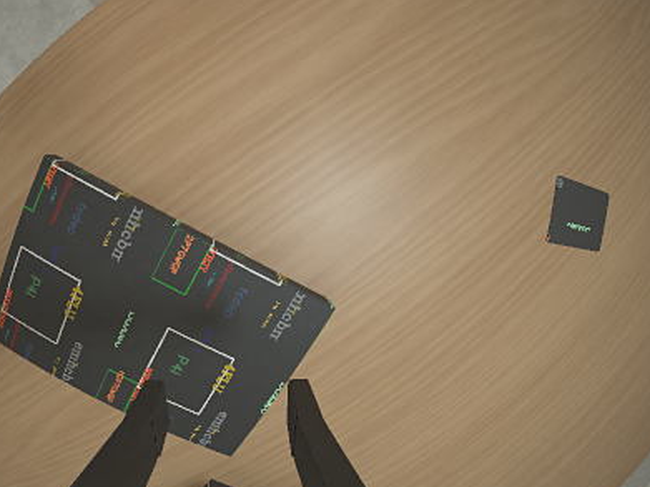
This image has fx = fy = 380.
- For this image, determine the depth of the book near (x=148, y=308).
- around 19.6 cm
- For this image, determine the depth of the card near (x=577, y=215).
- around 28.2 cm
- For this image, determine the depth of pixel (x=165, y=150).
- around 19.5 cm
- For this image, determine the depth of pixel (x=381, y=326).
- around 25.3 cm
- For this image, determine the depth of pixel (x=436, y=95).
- around 22.8 cm
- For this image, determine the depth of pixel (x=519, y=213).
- around 26.4 cm
